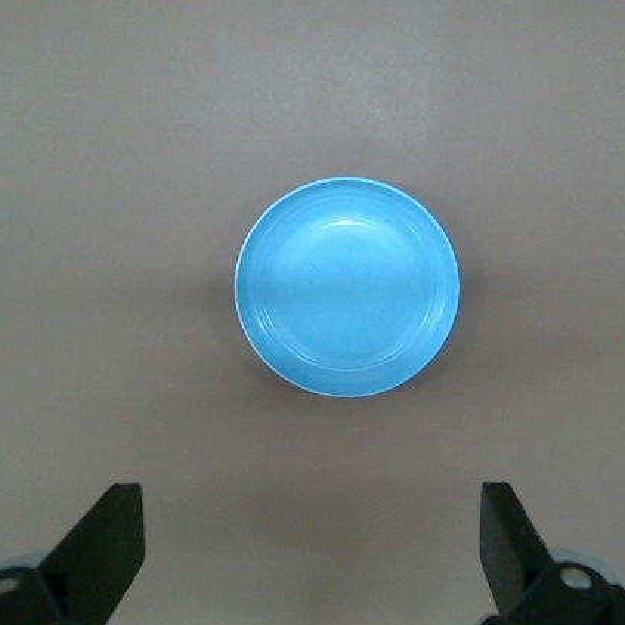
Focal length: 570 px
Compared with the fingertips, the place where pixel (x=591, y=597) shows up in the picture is lower.
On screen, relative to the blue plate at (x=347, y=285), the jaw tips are lower.
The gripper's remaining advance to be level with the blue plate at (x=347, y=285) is 14.3 inches.
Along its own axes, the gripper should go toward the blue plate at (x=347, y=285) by 0.3 inches to the right and 0.9 inches up.
